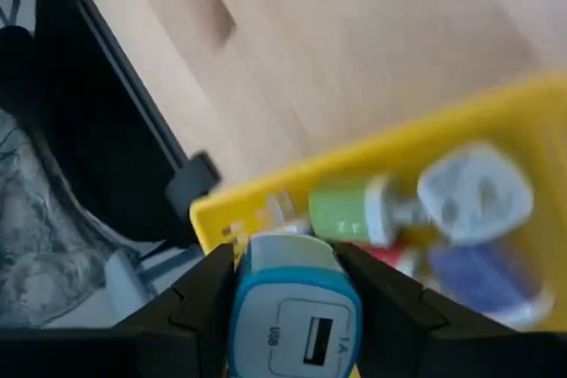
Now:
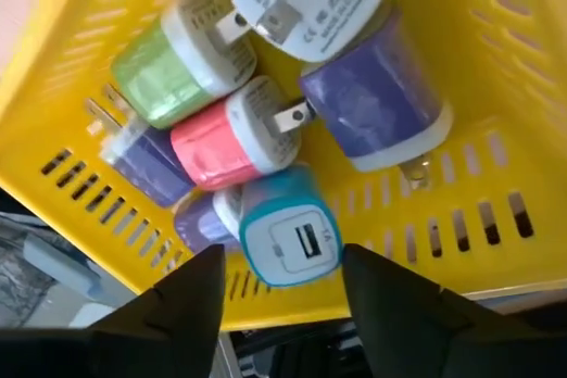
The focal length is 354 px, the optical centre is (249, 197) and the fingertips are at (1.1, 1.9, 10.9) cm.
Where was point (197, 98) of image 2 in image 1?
[362, 235]
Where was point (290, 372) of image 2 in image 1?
out of view
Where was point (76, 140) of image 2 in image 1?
[247, 217]
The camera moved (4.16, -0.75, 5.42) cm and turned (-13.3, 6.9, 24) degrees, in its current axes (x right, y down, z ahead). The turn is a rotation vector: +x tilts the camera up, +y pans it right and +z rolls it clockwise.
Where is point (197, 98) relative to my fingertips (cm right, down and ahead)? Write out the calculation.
Same point in image 1: (362, 235)
Lens distortion: small
With the camera's turn undone = (362, 235) rotated by (13.3, -6.9, -24) degrees = (308, 115)
Parallax in x = 308 - 197 = 111 px
Pixels from centre = 308 - 249 = 59 px
Depth = (focal length * move right - pixels from centre * move ahead) / parallax = (354 * 4.16 - 59 * 5.42) / 111 = (1472.64 - 319.78) / 111 = 1152.86 / 111 = 10.4 cm
Right of the camera = (x - centre x) * depth / focal length = (197 - 249) * 10.4 / 354 = -1.5 cm
Down from the camera = (y - centre y) * depth / focal length = (98 - 197) * 10.4 / 354 = -2.9 cm
From the fingertips = (right, down, depth) - fingertips = (-1.5, -2.9, 10.4) - (1.1, 1.9, 10.9) = (-2.6, -4.8, -0.5) cm
Between the fingers? no
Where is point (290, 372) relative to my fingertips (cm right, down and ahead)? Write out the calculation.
Same point in image 1: out of view, so can't triangulate
Depth ~ 17.9 cm
Right of the camera = (x - centre x) * depth / focal length = (290 - 249) * 17.9 / 354 = 2.1 cm
Down from the camera = (y - centre y) * depth / focal length = (372 - 197) * 17.9 / 354 = 8.8 cm
From the fingertips = (right, down, depth) - fingertips = (2.1, 8.8, 17.9) - (1.1, 1.9, 10.9) = (1.0, 6.9, 7.0) cm
Between the fingers? no
